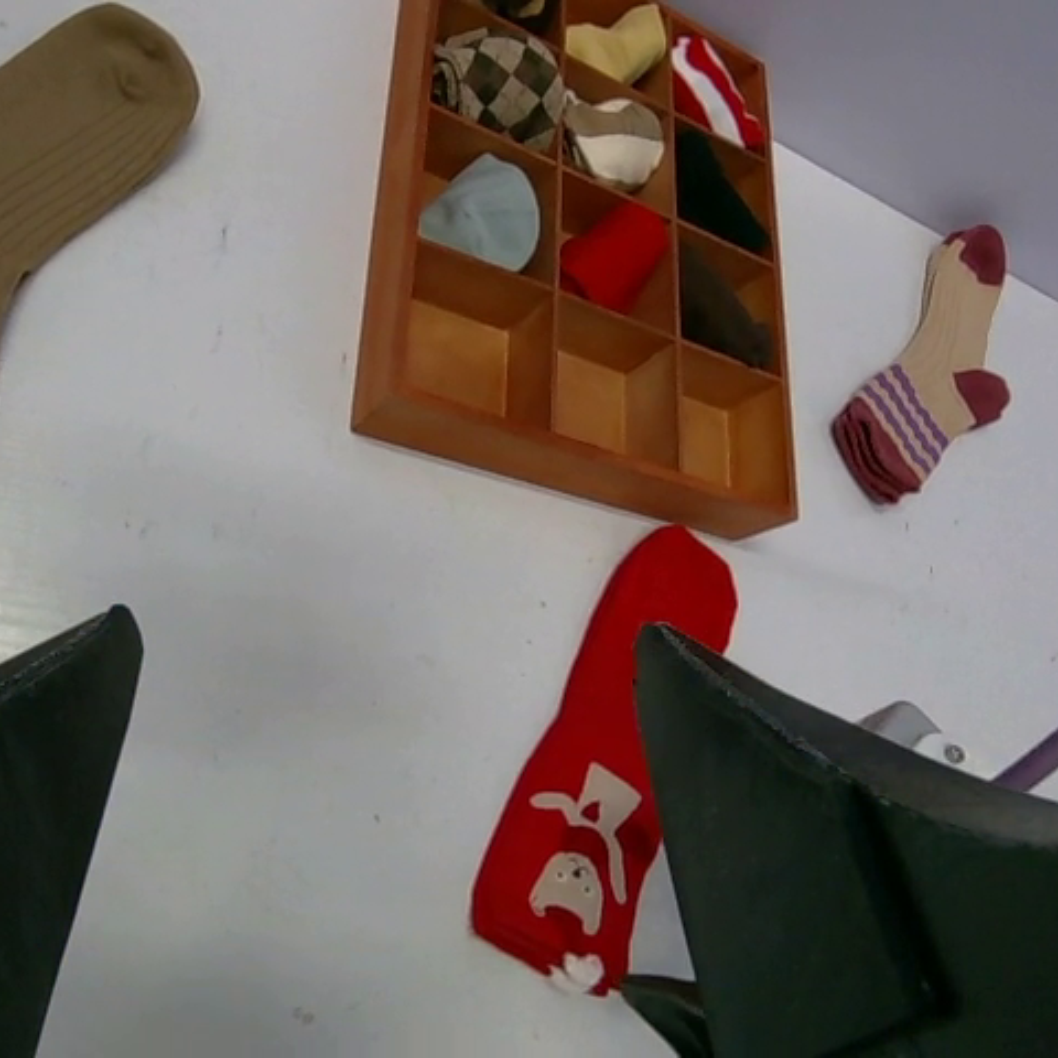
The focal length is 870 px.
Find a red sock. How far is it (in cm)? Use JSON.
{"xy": [576, 843], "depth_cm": 41.8}
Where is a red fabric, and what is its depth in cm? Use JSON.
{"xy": [605, 263], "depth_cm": 47.8}
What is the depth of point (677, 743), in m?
0.124
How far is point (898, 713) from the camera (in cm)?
27.2
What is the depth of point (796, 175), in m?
0.668
